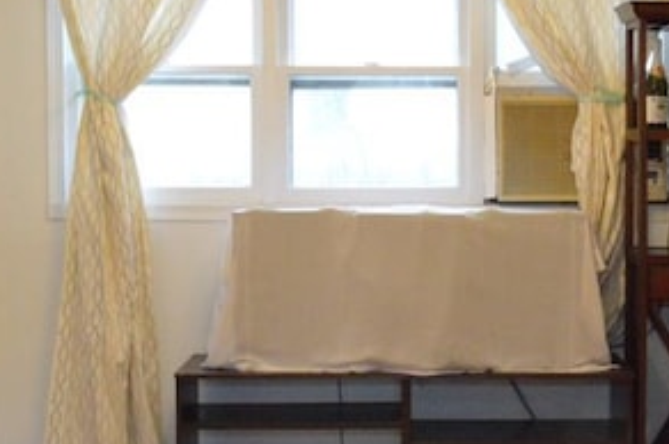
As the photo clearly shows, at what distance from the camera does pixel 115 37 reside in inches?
166

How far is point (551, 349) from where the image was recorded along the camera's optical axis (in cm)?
397

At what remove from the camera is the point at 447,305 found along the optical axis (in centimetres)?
400

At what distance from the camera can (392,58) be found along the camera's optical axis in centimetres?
442

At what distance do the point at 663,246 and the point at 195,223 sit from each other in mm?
1776

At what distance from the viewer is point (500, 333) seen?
3993 mm

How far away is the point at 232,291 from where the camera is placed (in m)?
4.06

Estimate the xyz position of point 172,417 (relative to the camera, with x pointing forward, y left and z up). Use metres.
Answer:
(4.42, 0.60, -0.74)

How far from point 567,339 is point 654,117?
2.76ft

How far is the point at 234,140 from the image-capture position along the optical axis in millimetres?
4463

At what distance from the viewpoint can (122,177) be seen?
13.8 ft

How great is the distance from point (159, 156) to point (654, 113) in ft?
6.18

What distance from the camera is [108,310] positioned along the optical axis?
166 inches

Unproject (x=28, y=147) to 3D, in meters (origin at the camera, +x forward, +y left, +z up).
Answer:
(4.39, 1.13, 0.28)

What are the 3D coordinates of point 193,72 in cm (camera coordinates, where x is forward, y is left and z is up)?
(444, 53, 57)

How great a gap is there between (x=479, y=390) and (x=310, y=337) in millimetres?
723

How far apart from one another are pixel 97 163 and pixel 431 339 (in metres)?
1.36

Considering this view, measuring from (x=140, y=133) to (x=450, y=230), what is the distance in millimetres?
1289
